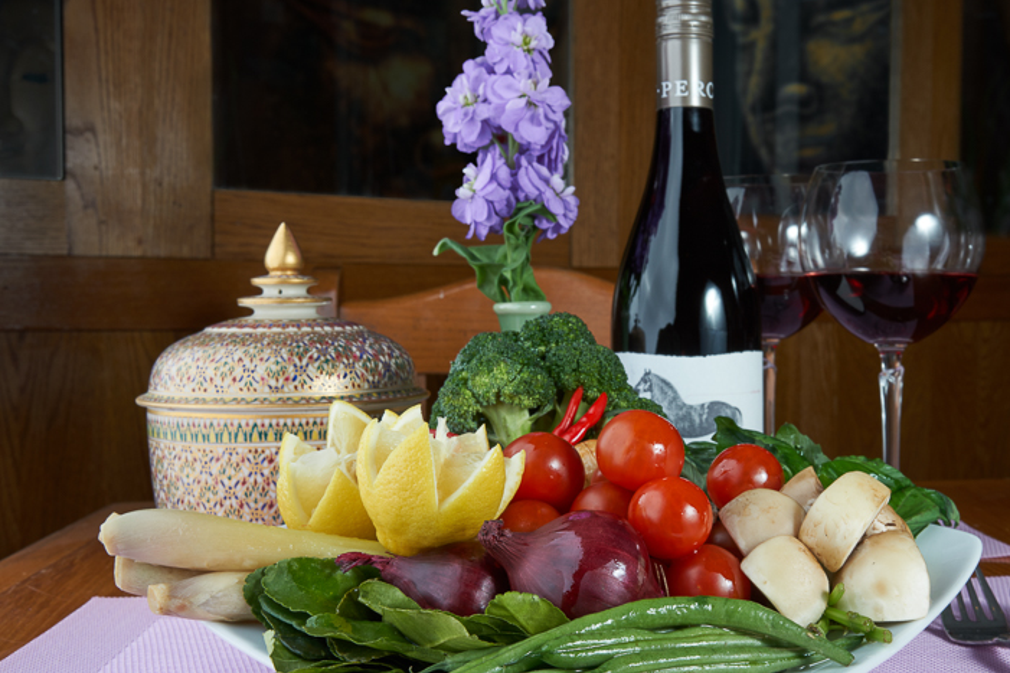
<question>What's the 3D distance the wine glass @ <891, 258> to the ceramic jar @ <262, 392>?</question>
<answer>roughly 33.2 cm</answer>
<question>open gripper how much for the wine glass @ <891, 258>?</question>
<answer>Somewhere near 9.6 cm.</answer>
<question>Where along the depth axis is the wine bottle, counting from the camera?</question>
<answer>It's about 76.8 cm away.</answer>
<question>Compute the depth of the wine glass @ <891, 258> in camera coordinates.</question>
<answer>Around 64.3 cm.</answer>
